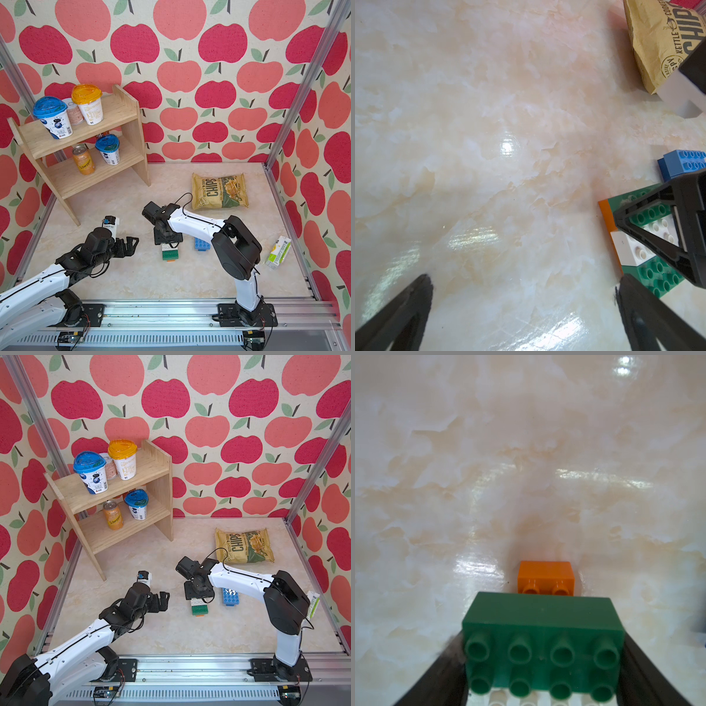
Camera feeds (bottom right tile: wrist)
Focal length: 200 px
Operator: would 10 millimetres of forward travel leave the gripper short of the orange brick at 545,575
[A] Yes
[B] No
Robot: A
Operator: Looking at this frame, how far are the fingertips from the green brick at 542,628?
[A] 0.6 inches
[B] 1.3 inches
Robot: B
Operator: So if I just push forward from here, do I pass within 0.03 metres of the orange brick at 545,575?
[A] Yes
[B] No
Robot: A
